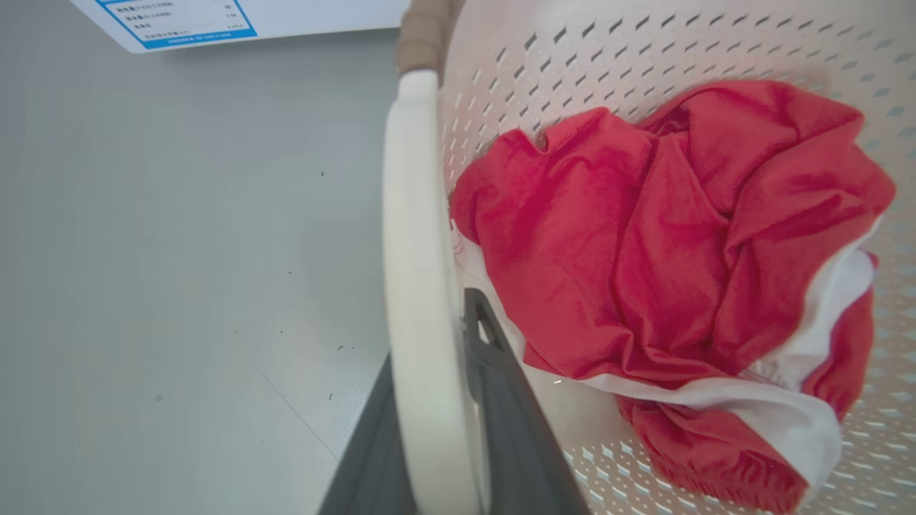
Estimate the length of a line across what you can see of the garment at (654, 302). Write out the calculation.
True size ~ 19.0 cm
Opposite edges: (629, 421), (700, 87)
Apparent size = sqrt((700 - 629)**2 + (421 - 87)**2) = 341 px
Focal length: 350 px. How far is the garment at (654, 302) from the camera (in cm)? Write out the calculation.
Distance = focal length * true size / apparent size = 350 * 19.0 / 341 = 19.5 cm
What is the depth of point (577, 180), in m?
0.202
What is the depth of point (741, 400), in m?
0.158
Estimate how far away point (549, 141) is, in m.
0.192
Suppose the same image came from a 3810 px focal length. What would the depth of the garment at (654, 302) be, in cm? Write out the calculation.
Distance = focal length * true size / apparent size = 3810 * 19.0 / 341 = 212.3 cm
